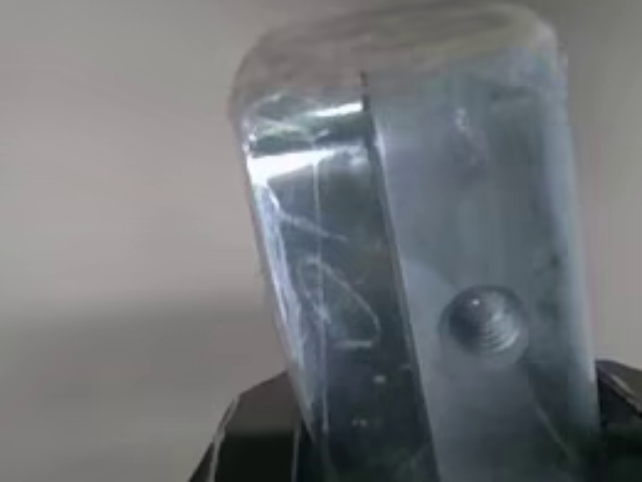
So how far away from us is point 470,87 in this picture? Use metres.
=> The camera is 0.072 metres from point 470,87.
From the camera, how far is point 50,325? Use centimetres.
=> 11.9 centimetres, roughly.
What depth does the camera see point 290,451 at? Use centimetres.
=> The depth is 7.3 centimetres.
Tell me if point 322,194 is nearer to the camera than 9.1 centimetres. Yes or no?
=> Yes.
